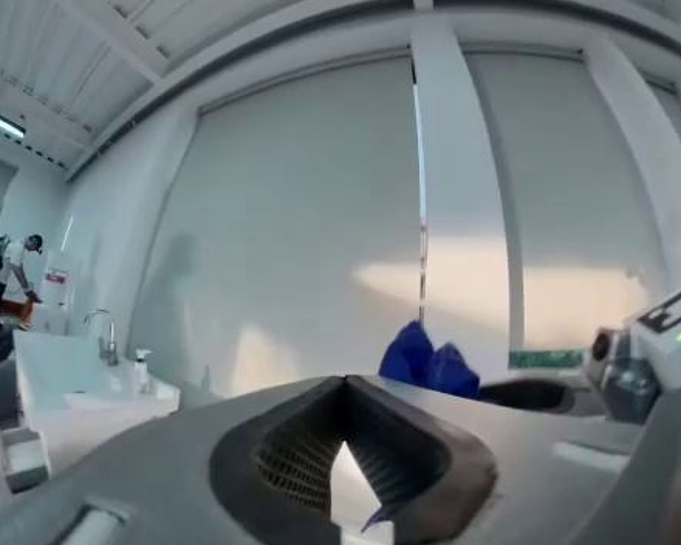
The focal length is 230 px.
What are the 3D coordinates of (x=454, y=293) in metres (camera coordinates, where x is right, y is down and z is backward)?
(0.281, 0.053, -0.540)

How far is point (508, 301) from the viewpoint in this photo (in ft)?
1.619

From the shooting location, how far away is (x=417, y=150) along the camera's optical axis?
0.800 meters

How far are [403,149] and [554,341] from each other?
0.855 m

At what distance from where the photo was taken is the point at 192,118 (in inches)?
54.36

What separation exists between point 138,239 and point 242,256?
2.783 feet

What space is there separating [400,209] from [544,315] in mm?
585

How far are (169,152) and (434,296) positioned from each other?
1.794m

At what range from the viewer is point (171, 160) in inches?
50.86

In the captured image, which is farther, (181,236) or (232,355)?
(181,236)

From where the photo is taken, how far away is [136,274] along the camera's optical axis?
115.7 centimetres

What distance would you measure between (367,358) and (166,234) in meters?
1.297

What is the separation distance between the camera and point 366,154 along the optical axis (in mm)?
869

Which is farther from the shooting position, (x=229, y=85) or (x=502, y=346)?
(x=229, y=85)

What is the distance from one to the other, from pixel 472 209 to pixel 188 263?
4.039 ft

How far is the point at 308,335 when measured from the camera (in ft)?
2.562

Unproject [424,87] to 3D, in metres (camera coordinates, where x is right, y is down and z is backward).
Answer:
(0.308, -0.683, -0.692)

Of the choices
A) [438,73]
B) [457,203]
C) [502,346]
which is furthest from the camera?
[438,73]

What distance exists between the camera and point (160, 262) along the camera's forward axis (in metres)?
1.142

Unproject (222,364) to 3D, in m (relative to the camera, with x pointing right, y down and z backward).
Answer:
(-0.481, 0.375, -0.862)

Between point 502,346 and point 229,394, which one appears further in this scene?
point 229,394

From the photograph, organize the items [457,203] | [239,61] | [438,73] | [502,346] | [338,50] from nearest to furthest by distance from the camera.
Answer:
[502,346] < [457,203] < [438,73] < [338,50] < [239,61]

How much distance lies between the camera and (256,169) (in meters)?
1.049
